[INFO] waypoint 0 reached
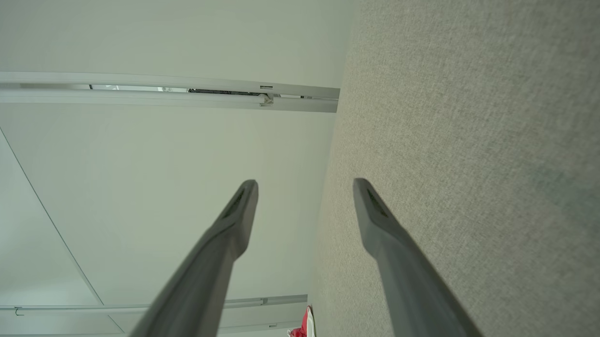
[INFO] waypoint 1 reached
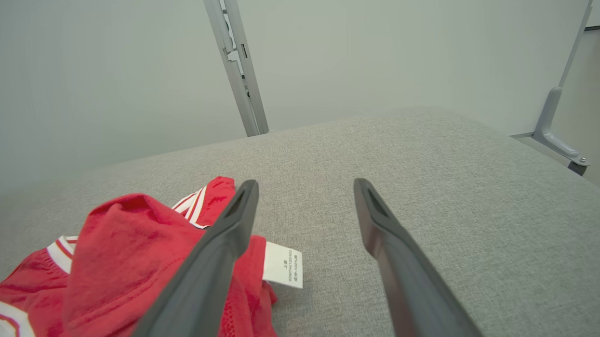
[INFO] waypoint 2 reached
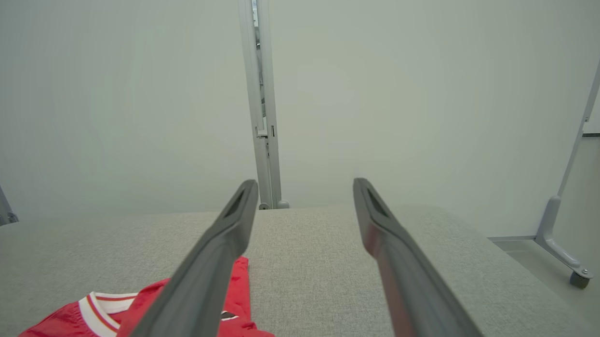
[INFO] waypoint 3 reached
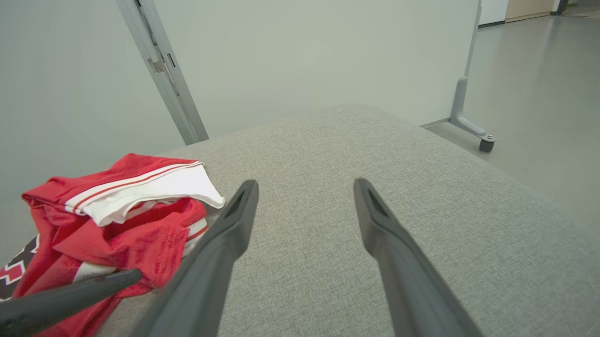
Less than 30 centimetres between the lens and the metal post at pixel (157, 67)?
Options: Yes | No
No

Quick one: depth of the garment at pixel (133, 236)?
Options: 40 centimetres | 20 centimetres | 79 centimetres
20 centimetres

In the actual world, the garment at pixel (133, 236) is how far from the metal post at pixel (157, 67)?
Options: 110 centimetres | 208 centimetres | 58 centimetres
58 centimetres

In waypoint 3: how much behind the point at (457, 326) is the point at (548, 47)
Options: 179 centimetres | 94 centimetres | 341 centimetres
179 centimetres

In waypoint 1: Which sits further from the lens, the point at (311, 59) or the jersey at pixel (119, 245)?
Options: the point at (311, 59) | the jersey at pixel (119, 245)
the point at (311, 59)

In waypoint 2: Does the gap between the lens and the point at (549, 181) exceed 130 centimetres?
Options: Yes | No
No

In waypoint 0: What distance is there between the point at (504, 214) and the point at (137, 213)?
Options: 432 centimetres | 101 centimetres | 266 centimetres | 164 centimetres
101 centimetres

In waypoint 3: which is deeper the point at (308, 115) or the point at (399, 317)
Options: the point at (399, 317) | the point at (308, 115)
the point at (308, 115)

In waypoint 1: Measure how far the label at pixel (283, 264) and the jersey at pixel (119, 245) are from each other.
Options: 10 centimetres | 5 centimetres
10 centimetres

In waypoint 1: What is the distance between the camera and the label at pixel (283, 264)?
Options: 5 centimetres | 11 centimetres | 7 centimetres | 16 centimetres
16 centimetres

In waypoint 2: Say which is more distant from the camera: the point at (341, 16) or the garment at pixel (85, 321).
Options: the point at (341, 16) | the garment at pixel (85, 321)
the point at (341, 16)

